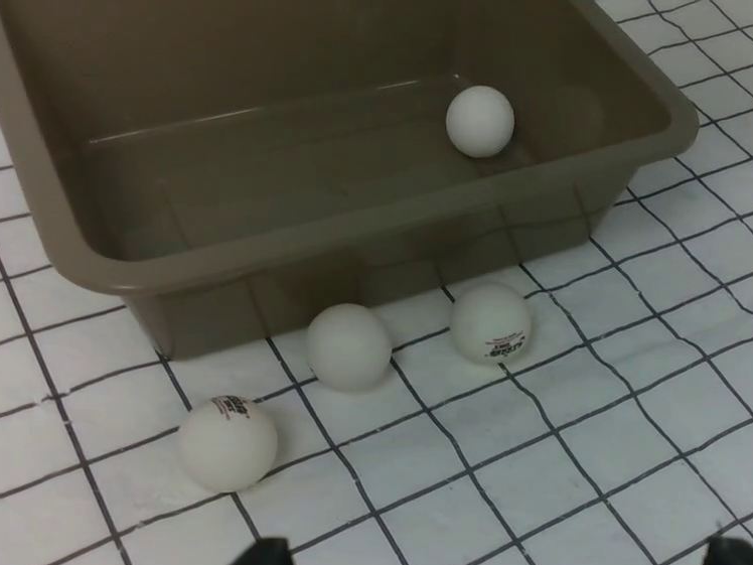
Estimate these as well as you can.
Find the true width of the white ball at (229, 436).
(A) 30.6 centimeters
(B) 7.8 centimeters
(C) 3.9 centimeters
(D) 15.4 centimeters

(C) 3.9 centimeters

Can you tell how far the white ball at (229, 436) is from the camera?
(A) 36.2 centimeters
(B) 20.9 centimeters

(A) 36.2 centimeters

